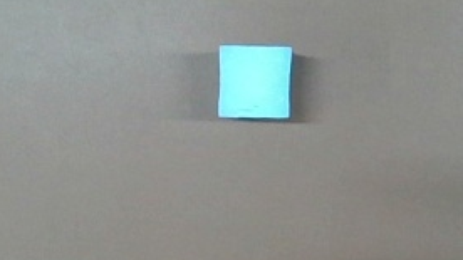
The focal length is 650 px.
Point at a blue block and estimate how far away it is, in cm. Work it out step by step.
Location: (254, 72)
Opposite edges: (254, 46), (254, 118)
Apparent size = 118 - 46 = 72 px
Actual size ≈ 5.9 cm
Distance = focal length · actual size / apparent size = 650 · 5.9 / 72 = 53.3 cm
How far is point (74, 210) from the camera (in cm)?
62.3
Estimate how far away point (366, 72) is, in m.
0.598
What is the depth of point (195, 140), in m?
0.611
